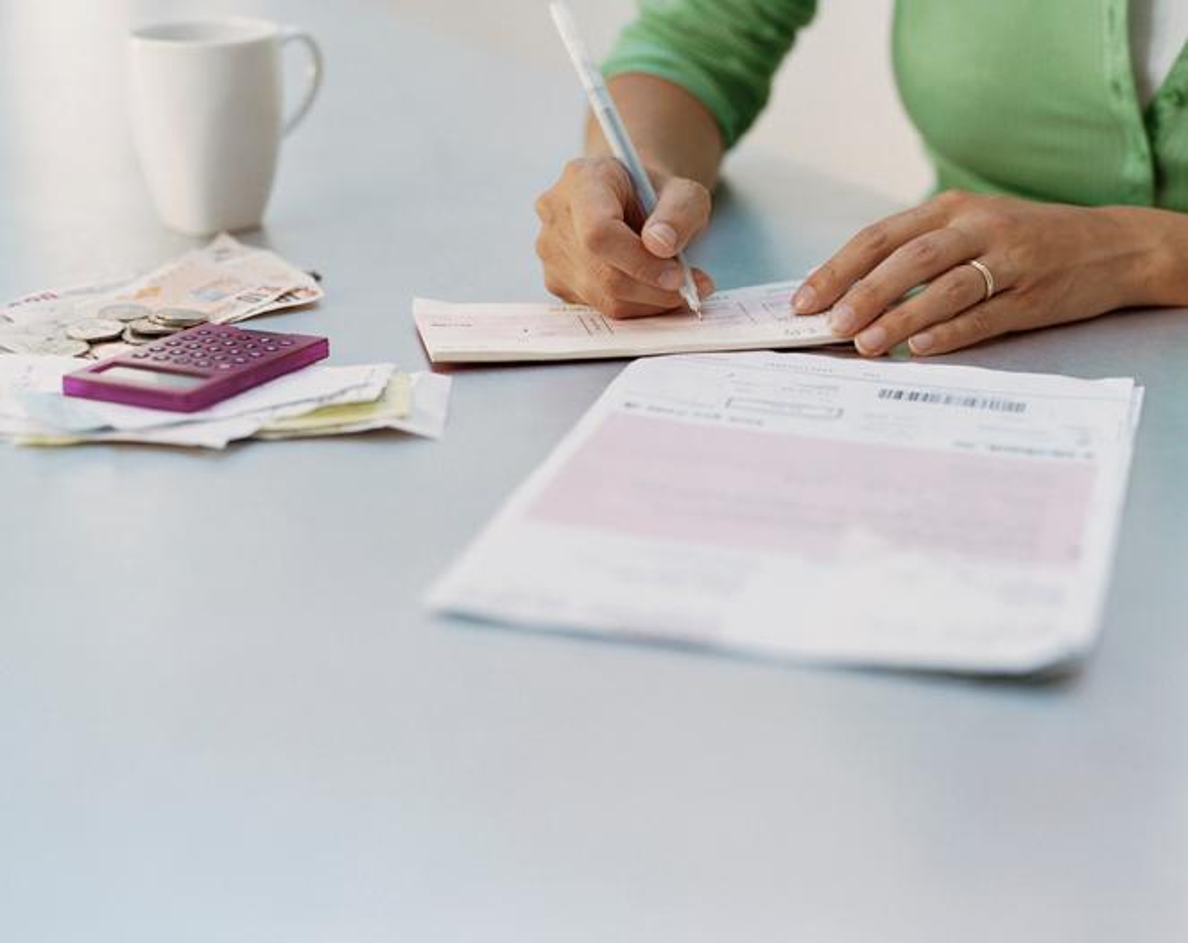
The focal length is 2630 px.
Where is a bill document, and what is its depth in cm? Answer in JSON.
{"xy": [823, 515], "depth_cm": 88.5}
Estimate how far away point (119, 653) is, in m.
0.835
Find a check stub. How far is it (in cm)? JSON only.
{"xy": [617, 336], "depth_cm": 107.2}
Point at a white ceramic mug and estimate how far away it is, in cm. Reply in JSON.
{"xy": [214, 117], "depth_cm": 123.1}
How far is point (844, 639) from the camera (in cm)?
82.3
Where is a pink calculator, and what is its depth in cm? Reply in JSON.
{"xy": [196, 368], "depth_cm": 99.5}
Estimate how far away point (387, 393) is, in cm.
100.3
